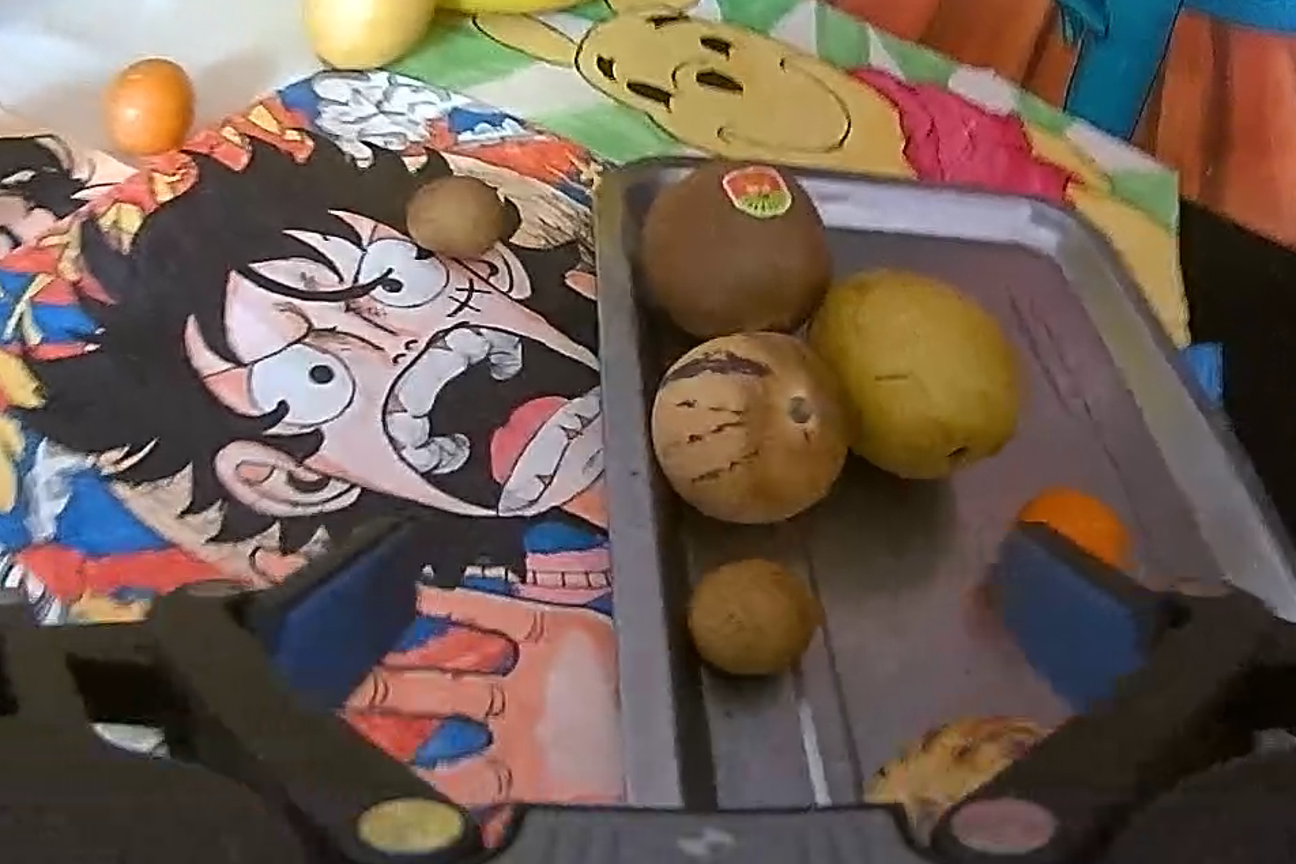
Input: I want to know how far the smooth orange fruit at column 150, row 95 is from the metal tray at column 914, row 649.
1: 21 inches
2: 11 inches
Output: 2
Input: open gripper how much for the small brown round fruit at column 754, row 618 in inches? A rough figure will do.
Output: 1 inch
